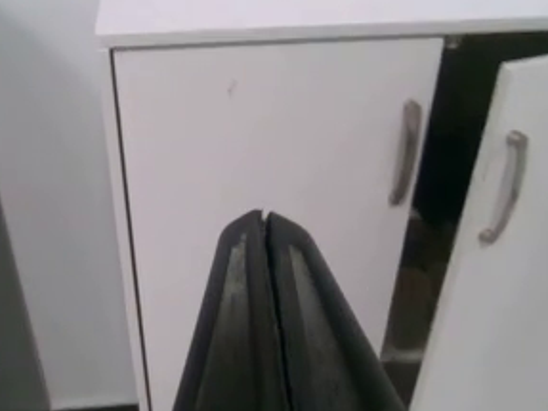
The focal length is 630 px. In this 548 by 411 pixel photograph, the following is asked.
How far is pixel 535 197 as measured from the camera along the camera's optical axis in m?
0.565

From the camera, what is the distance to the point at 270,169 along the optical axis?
500 mm

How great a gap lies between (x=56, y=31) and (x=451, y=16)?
0.409 meters

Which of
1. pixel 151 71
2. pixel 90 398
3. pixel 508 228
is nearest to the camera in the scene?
pixel 151 71

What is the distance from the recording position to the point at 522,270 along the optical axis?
1.998 ft

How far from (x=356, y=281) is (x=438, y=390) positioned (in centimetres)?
19.3

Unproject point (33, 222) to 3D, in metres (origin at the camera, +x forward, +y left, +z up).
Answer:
(0.783, 0.304, -0.021)

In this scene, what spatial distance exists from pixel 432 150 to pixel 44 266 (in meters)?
0.531

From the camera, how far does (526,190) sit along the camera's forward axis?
55.7 centimetres

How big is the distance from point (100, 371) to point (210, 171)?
576 millimetres

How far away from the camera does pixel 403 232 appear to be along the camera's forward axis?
56.1cm

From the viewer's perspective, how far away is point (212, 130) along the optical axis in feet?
1.552

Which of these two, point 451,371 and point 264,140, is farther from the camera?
point 451,371

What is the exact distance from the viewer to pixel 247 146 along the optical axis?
485mm

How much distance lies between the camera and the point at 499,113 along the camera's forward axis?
0.509 m

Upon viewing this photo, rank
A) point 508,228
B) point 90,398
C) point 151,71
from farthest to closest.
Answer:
point 90,398
point 508,228
point 151,71

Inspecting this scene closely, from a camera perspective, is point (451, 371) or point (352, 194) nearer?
point (352, 194)

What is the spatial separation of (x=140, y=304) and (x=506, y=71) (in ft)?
1.117

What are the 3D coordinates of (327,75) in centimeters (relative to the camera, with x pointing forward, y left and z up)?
(46.9, -3.5, 9.1)

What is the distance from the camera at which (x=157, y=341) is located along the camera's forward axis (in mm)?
576

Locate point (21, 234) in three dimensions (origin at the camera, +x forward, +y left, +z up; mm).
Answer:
(787, 321, -36)

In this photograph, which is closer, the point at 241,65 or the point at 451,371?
the point at 241,65

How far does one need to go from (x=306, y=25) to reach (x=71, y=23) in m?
0.333
